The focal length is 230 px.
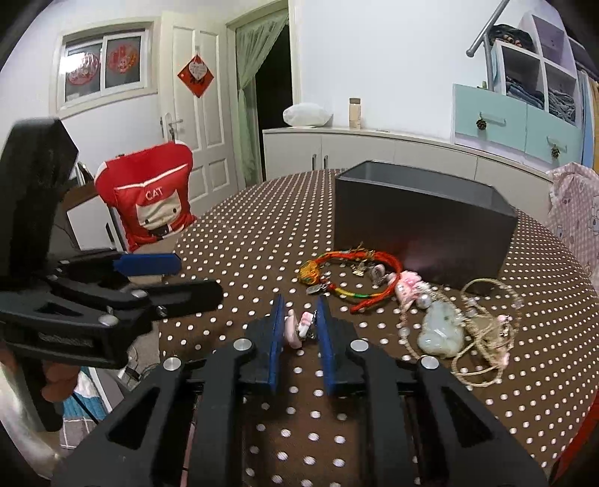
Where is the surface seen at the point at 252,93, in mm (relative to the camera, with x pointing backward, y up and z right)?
(-2066, 1625, -495)

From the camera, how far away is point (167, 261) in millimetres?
170

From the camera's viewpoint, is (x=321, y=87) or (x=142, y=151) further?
(x=321, y=87)

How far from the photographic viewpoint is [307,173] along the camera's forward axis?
453mm

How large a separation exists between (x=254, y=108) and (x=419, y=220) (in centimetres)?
258.4

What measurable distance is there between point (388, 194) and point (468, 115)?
100.2 cm

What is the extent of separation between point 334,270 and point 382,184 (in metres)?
0.074

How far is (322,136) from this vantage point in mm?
1060

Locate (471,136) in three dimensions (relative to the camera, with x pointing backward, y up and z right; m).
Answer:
(-0.718, 0.471, 0.757)

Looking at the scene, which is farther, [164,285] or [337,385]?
[164,285]

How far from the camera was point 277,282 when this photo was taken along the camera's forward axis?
0.167 meters

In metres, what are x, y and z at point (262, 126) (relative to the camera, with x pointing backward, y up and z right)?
(-2.210, 1.251, -0.386)

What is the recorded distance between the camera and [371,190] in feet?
0.498

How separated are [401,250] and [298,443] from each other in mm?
142

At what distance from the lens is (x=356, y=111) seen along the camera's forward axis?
1.198 meters

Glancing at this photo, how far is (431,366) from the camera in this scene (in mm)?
60

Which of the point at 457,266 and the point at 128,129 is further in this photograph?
the point at 128,129

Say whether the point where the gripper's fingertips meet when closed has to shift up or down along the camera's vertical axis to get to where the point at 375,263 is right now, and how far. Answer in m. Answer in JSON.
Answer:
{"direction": "up", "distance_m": 0.022}

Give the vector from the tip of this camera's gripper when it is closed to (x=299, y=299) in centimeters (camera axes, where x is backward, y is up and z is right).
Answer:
(-2.2, 0.0, 0.0)

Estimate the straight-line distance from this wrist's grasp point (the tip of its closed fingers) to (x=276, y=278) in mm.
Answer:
47

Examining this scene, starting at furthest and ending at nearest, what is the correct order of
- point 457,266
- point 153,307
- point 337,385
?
point 457,266, point 153,307, point 337,385

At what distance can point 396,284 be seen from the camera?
141 millimetres

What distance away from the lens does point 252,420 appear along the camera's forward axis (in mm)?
81

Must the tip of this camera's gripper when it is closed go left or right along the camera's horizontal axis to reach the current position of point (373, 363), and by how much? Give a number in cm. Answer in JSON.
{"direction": "right", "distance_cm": 2.3}

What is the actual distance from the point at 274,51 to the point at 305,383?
7.922 feet

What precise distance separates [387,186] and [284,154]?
1.193m

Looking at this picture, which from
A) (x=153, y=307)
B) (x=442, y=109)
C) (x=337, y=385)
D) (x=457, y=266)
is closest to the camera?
(x=337, y=385)
